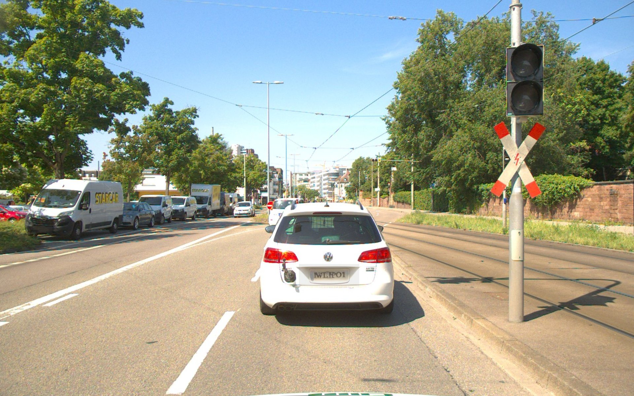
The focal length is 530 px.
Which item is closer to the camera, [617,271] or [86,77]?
[617,271]

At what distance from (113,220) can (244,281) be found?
18.3 meters

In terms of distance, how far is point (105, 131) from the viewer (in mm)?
32643

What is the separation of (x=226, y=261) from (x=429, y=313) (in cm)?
737

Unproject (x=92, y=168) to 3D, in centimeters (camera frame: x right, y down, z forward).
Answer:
(-1270, -138, 2954)

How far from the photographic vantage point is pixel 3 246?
17.8 metres

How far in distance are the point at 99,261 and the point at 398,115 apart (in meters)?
41.1

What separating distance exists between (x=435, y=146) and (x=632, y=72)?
138 feet

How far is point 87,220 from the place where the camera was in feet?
76.5

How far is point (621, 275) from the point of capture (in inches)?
388

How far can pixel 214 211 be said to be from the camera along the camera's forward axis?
2145 inches

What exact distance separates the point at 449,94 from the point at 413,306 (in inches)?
1720

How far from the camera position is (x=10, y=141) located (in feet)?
87.8

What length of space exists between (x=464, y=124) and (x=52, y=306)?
4238cm

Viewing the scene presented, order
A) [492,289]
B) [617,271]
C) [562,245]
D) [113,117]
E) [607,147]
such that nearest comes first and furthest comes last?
1. [492,289]
2. [617,271]
3. [562,245]
4. [113,117]
5. [607,147]

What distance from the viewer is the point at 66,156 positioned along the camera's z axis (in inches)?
1100

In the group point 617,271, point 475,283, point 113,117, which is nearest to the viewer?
point 475,283

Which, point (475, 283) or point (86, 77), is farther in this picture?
point (86, 77)

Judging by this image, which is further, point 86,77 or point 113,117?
point 113,117

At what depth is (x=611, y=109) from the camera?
232 ft

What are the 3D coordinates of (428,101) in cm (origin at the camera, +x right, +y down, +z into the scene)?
(959, -798, 4806)

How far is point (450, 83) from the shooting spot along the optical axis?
4760 centimetres

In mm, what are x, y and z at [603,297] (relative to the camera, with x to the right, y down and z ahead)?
(4083, 1413, 7727)
